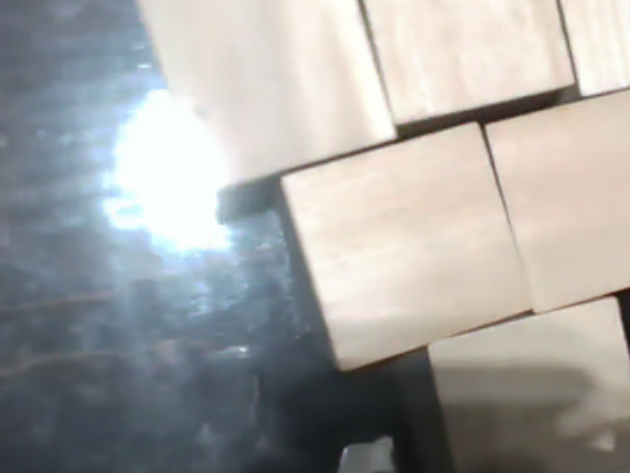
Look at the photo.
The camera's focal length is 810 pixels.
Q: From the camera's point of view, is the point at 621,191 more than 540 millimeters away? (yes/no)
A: No.
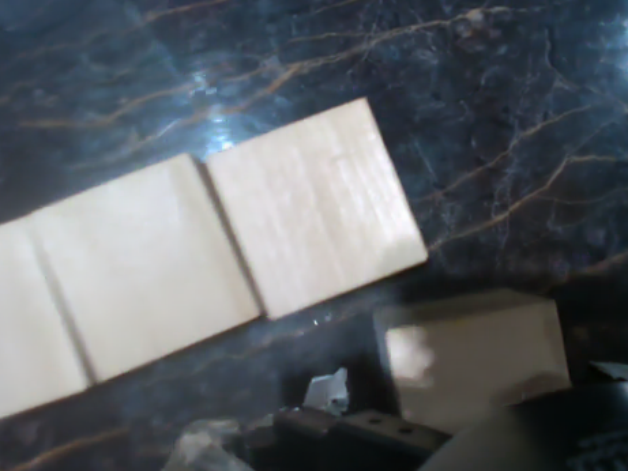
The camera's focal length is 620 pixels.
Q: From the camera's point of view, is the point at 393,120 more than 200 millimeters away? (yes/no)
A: Yes.
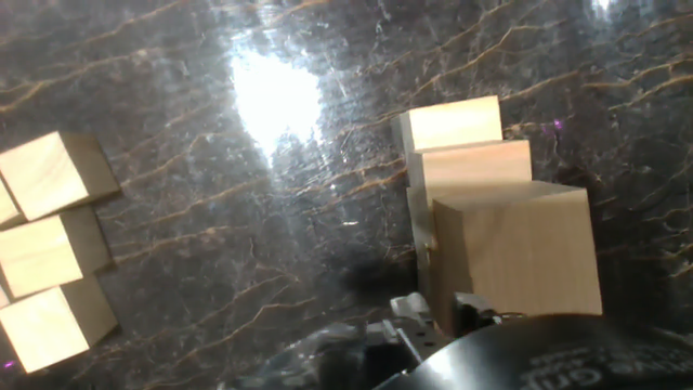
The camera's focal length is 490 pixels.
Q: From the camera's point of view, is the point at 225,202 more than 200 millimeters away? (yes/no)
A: Yes.
